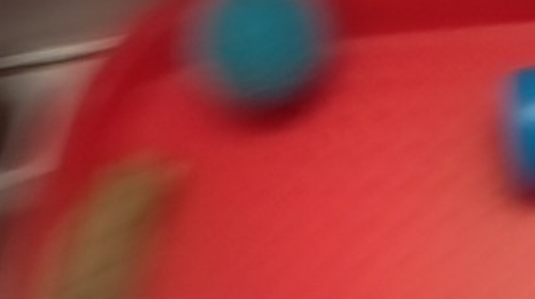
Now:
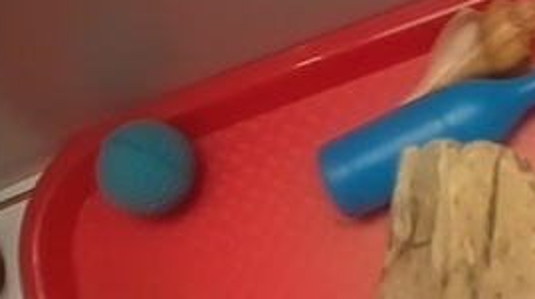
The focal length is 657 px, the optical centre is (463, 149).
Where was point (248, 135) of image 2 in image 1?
[406, 49]
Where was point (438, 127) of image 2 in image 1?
out of view
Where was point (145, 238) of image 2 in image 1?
[227, 140]
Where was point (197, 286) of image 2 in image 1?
[271, 220]
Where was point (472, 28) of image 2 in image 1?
out of view
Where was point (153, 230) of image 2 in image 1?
[241, 133]
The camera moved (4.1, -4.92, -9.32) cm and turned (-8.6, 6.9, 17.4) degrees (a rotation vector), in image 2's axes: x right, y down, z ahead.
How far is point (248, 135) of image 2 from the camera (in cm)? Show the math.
In image 1: (406, 49)
Lens distortion: small
Corrected for the turn = (406, 49) rotated by (8.6, -6.9, -17.4) degrees = (278, -21)
Disparity in y = -21 − 135 = -156 px
Pixels from centre = -21 − 149 = -170 px
Depth = (focal length × move down − pixels from centre × move ahead) ÷ disparity = (657 × (-4.92) − (-170) × (-9.32)) ÷ (-156) = (-3232.44 − 1584.4) ÷ (-156) = -4816.84 ÷ (-156) = 30.9 cm
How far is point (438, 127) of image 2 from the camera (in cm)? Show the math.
In image 1: out of view, so can't triangulate
Depth by eye ≈ 27.1 cm
